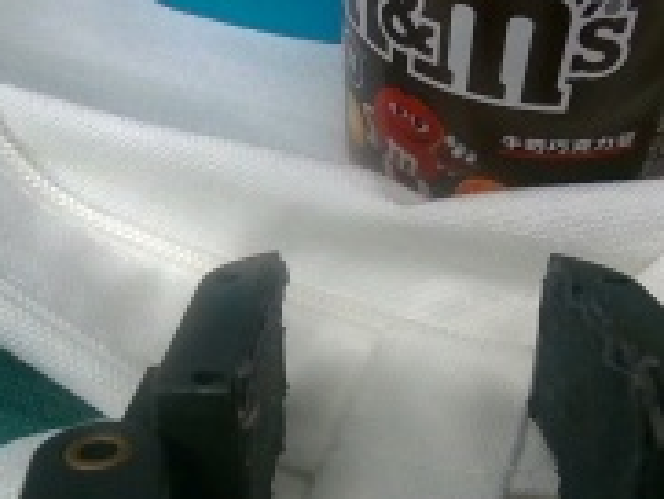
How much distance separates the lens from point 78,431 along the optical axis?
7.1 centimetres

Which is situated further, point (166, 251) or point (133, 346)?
point (166, 251)

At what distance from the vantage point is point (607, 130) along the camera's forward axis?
11.4 centimetres

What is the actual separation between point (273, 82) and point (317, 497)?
0.353 feet

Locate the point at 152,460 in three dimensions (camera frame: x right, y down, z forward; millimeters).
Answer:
(-15, 18, 67)

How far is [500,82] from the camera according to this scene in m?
0.109

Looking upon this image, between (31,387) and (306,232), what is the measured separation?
0.045 metres

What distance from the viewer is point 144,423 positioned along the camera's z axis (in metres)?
0.073

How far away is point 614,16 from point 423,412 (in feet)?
0.186

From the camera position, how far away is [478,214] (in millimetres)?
114

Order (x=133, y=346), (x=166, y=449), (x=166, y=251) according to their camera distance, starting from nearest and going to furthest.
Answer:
1. (x=166, y=449)
2. (x=133, y=346)
3. (x=166, y=251)

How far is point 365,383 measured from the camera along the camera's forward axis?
0.352 ft

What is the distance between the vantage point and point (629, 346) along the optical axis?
0.235 feet

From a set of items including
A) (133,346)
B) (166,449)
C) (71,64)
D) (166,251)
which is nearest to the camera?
(166,449)

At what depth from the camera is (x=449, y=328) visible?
0.116 meters

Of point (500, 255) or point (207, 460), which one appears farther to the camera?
point (500, 255)

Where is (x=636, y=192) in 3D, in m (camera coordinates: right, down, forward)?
(0.043, -0.008, 0.114)

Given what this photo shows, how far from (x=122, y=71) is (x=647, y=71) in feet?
0.385

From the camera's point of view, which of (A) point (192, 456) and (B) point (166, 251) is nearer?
(A) point (192, 456)

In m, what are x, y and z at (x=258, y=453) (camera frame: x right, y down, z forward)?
(-0.007, 0.020, 0.076)

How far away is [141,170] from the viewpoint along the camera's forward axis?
128 mm

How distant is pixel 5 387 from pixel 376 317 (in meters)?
0.054
